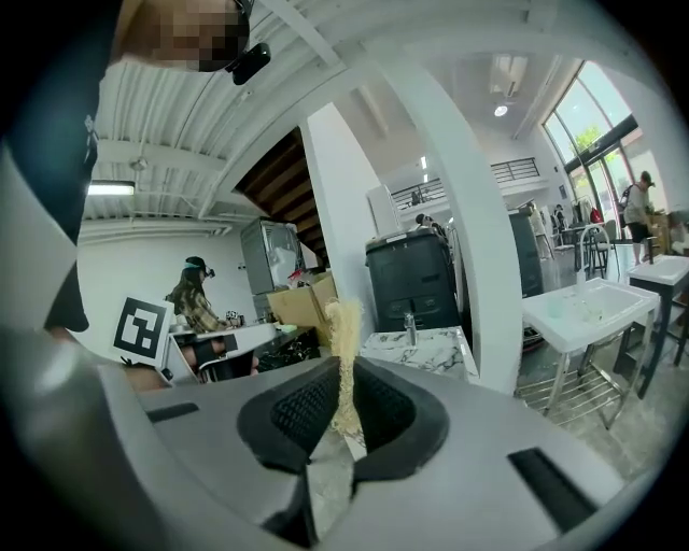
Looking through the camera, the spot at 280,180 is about 191.4cm away.
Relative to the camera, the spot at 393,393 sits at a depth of 6.7cm.
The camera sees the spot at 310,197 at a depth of 223.3cm.
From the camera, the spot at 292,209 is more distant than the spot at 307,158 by 125.1cm.
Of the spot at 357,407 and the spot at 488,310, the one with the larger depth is the spot at 488,310.
